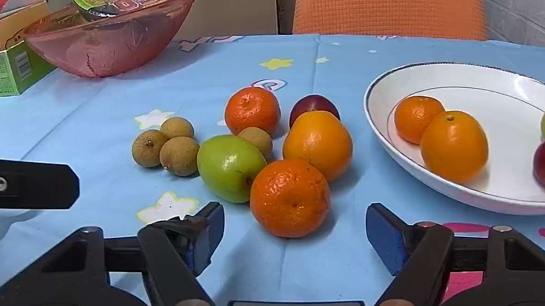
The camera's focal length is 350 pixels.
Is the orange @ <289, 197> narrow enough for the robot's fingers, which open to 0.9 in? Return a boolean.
false
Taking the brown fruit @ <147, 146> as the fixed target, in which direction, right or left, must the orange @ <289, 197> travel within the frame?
left
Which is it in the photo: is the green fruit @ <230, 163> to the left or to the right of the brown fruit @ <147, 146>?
right
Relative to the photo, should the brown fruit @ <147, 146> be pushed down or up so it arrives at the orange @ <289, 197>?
down
